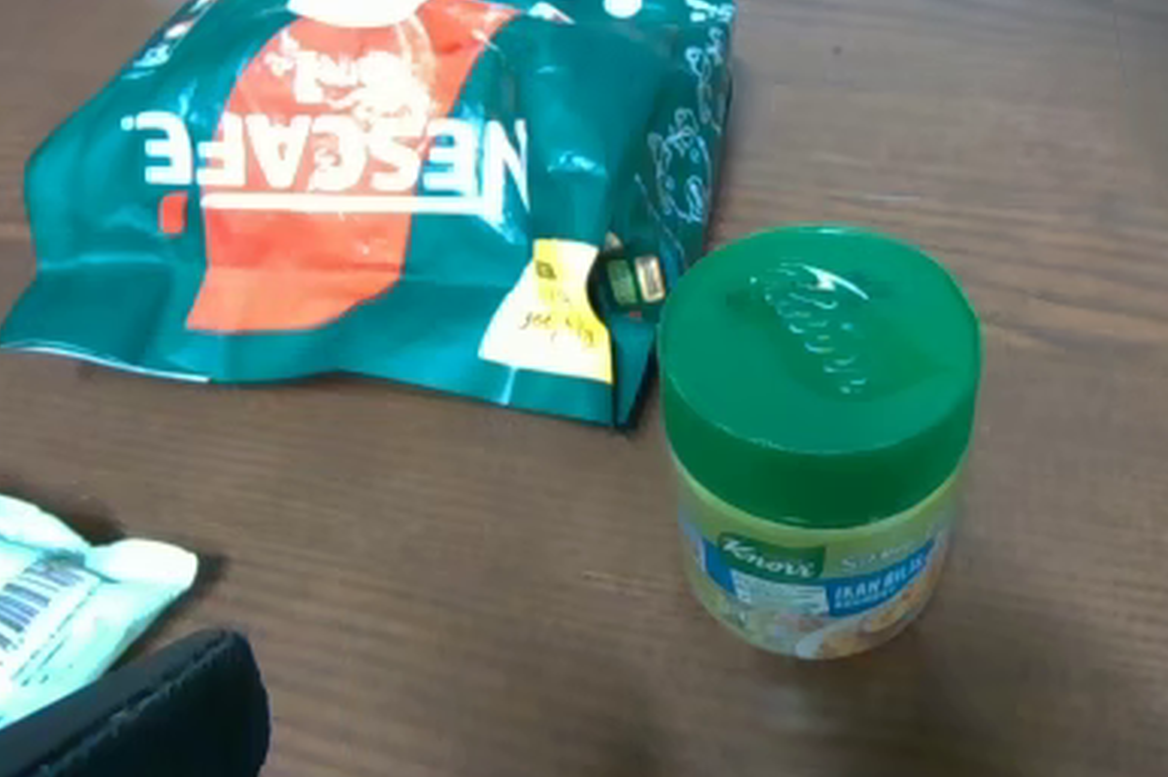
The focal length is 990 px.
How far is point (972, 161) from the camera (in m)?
0.378
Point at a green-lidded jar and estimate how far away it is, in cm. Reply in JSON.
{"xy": [818, 328], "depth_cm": 19.9}
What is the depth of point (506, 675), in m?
0.237
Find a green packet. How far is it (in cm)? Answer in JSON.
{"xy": [379, 179], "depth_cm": 29.1}
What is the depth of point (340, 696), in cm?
23.4
